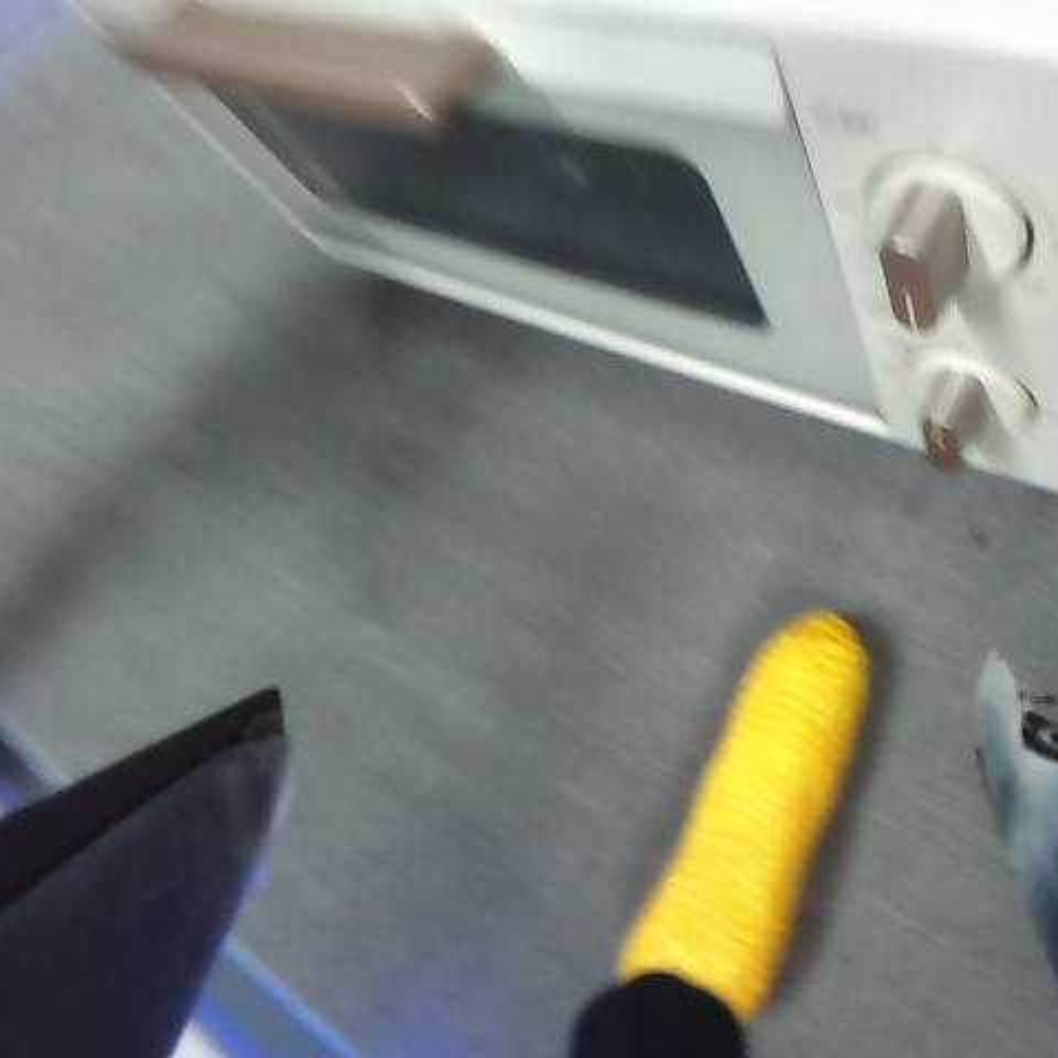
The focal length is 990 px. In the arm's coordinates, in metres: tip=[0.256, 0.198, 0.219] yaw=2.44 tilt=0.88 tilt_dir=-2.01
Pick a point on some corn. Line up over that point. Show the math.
Corn: pixel (770, 805)
Where the gripper would land: (833, 898)
Gap right in the picture ≈ -0.014 m
Gap up in the picture ≈ 0.025 m
Picture right, in the arm's axes = (cos(yaw), sin(yaw)) = (cos(2.44), sin(2.44)) = (-0.764, 0.645)
Picture up, in the arm's axes = (-sin(yaw), cos(yaw)) = (-0.645, -0.764)
Move = gap right · picture right + gap up · picture up = -0.014 · (-0.764, 0.645) + 0.025 · (-0.645, -0.764) = (-0.005, -0.028) m
Target = tip + move = (0.256, 0.198) + (-0.005, -0.028) = (0.251, 0.170) m
Length of the move = √((-0.005)² + (-0.028)²) = 0.028 m
Lined up to begin with (within 0.02 m)? 0.028 ≥ 0.02, so no
